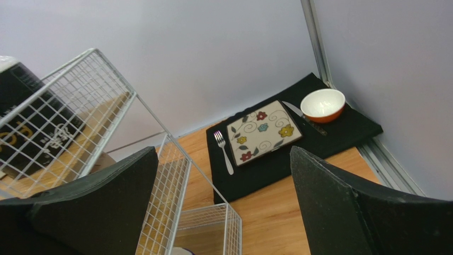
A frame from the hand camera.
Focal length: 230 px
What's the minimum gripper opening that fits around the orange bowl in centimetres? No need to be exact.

12

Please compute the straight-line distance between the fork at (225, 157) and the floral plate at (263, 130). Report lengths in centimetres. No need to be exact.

15

